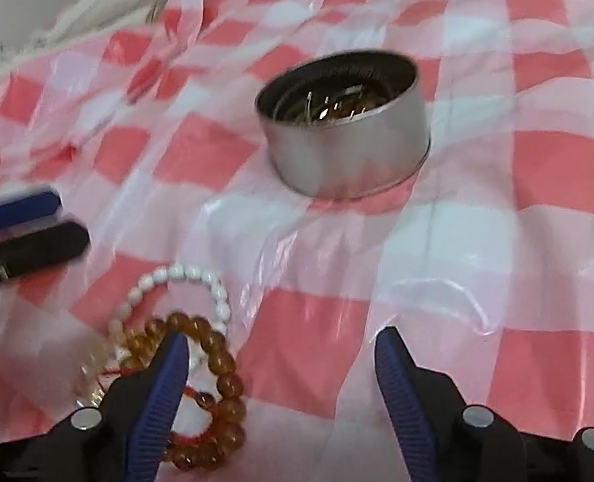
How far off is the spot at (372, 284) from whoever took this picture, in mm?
Approx. 174 mm

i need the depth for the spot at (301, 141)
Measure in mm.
Approx. 207 mm

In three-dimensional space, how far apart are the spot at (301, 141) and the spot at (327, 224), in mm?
Approx. 45 mm

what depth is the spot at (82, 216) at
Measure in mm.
Approx. 269 mm

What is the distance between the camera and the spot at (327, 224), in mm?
Approx. 206 mm

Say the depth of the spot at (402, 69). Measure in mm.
Approx. 227 mm

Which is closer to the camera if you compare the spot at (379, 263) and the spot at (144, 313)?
The spot at (379, 263)

